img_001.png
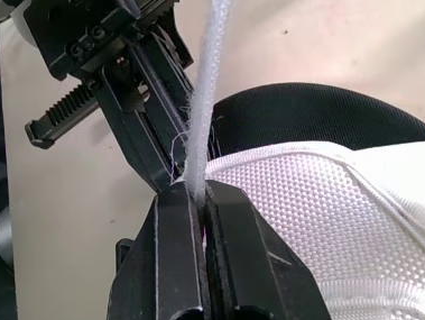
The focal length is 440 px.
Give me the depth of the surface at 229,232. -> roughly 7.7 cm
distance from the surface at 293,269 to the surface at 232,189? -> roughly 3.2 cm
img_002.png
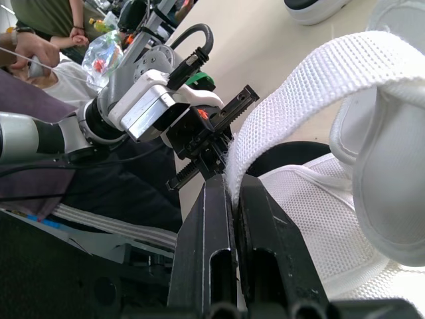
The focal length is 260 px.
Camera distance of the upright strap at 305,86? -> roughly 6.7 cm
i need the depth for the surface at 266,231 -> roughly 6.4 cm
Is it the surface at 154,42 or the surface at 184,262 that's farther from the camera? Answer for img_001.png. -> the surface at 154,42
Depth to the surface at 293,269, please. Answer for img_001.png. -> roughly 7.2 cm
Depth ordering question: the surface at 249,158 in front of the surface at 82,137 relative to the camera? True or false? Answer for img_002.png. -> true
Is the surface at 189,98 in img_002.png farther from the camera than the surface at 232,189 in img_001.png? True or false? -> true
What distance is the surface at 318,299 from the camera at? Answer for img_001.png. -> roughly 6.7 cm
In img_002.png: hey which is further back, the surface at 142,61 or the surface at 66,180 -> the surface at 66,180
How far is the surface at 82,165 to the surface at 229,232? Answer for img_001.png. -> roughly 16.8 cm
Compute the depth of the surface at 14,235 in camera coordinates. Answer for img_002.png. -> roughly 22.5 cm
